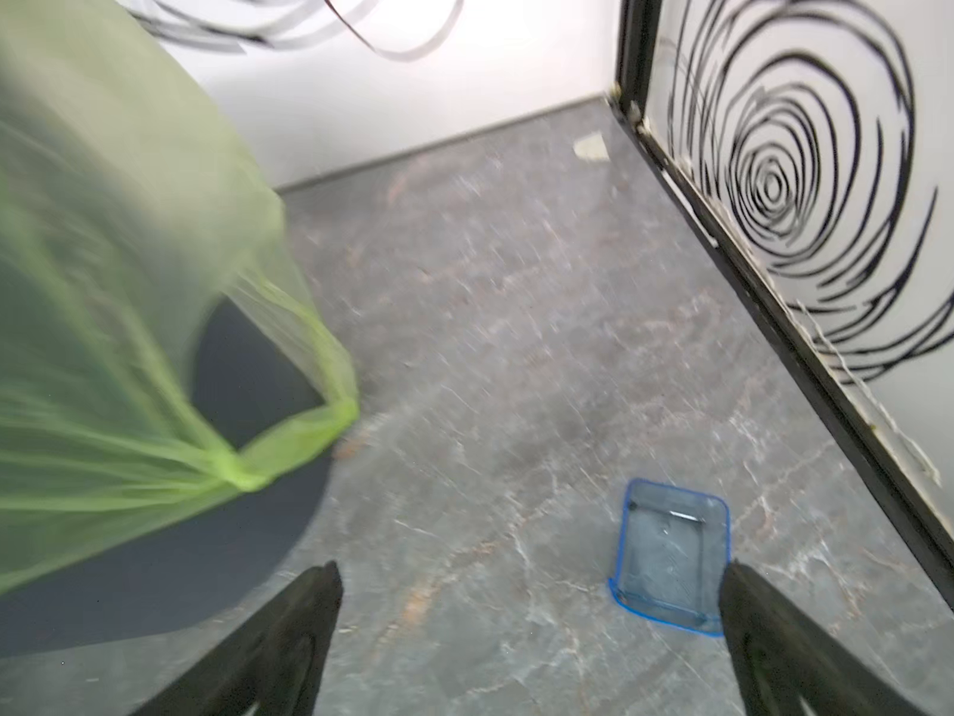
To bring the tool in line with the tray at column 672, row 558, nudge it right.
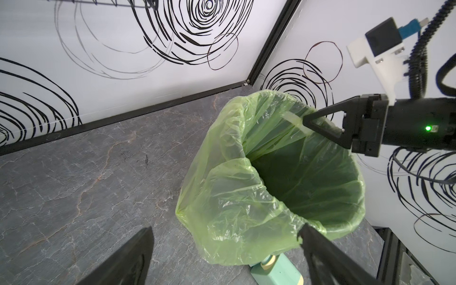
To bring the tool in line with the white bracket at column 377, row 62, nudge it right.
